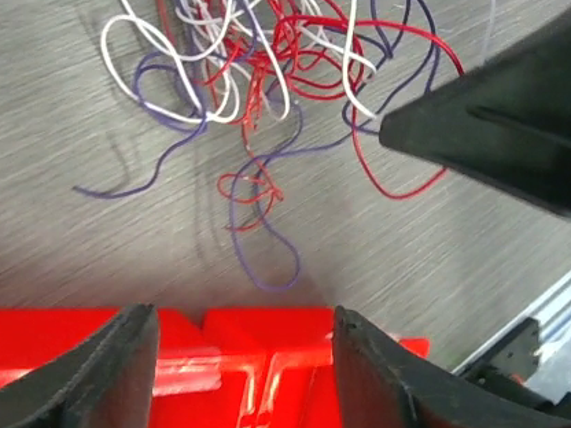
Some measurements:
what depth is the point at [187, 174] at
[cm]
28.5 centimetres.
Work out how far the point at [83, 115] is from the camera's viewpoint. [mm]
246 millimetres.
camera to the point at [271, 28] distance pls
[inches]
11.6 inches.
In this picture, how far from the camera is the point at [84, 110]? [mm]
246 millimetres.
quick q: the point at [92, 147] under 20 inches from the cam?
Yes.
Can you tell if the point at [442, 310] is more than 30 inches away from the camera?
No.
